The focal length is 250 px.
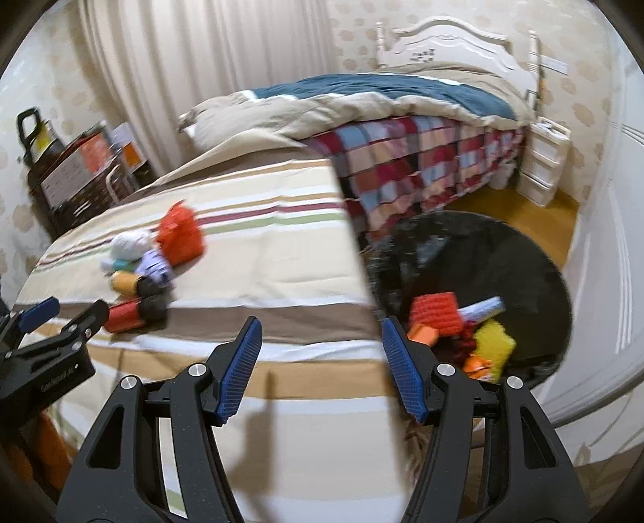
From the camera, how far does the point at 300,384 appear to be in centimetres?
12.5

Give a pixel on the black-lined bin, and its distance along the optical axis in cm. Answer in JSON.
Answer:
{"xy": [535, 274], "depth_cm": 25.6}

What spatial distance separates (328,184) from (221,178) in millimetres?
172

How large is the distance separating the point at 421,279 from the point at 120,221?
49.4cm

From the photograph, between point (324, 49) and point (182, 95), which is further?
point (324, 49)

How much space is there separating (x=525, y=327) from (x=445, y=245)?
0.574 ft

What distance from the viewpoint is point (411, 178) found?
0.669m

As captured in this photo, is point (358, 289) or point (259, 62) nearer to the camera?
point (358, 289)

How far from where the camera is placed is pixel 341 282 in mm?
173

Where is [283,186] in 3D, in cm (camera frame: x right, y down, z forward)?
(-4.8, -8.7, 28.5)

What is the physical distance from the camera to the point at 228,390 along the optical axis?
0.229 feet

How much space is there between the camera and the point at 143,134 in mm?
1319

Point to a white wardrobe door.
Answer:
[612, 241]

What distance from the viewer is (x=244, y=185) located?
1.007 ft

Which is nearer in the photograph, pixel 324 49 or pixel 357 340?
pixel 357 340

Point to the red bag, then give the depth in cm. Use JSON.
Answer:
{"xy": [179, 233], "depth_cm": 19.7}

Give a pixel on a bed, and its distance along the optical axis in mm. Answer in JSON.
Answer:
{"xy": [402, 104], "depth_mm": 536}

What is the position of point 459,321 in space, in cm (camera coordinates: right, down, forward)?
(18.9, 8.5, 30.0)

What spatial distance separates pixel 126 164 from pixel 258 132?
1507mm

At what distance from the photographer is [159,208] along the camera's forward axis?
1.034 ft

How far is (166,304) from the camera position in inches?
6.81
